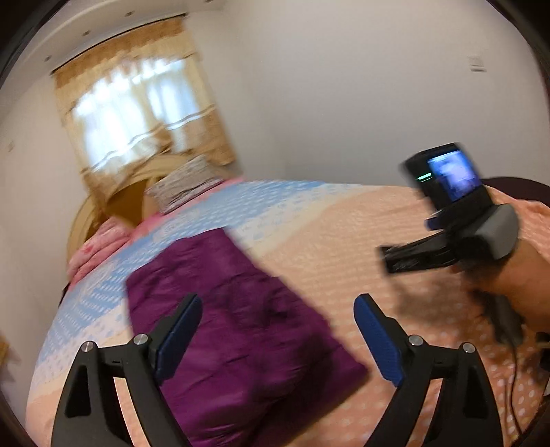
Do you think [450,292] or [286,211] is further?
[286,211]

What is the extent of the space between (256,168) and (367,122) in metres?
1.220

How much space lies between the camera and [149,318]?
232mm

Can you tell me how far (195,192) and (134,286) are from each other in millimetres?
1377

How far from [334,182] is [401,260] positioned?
171.7 centimetres

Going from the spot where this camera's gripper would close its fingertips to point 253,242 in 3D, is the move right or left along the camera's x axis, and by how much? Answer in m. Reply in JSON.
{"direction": "left", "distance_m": 0.063}

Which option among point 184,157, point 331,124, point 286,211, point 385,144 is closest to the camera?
point 286,211

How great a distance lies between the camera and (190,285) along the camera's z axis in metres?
0.255

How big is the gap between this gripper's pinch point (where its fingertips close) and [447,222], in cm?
14.7

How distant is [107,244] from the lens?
111.0 cm

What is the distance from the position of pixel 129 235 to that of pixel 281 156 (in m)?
1.670

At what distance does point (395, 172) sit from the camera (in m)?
1.231

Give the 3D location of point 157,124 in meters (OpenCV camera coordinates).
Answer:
(-1.023, -0.968, 1.418)

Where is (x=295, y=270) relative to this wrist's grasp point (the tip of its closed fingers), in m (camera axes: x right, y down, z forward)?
(0.034, 0.028, 0.260)

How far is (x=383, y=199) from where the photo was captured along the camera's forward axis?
1.655 feet

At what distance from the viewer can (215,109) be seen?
1.675 m

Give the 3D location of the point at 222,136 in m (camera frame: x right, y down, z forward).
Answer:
(-0.513, -0.953, 1.799)

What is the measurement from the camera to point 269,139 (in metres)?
2.050

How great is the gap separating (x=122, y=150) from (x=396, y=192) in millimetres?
1914

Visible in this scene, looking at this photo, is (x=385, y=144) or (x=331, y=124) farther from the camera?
(x=331, y=124)

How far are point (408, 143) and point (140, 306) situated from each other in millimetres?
1440

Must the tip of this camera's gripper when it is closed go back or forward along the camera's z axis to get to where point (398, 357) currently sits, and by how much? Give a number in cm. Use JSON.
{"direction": "back", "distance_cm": 7.0}

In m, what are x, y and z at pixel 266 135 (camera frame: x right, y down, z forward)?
(-0.105, -1.058, 2.023)

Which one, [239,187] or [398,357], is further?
[239,187]

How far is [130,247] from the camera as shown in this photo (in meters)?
1.025

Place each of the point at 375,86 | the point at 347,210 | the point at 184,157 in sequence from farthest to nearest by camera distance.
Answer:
the point at 184,157
the point at 375,86
the point at 347,210

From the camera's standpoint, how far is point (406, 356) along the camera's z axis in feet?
0.198
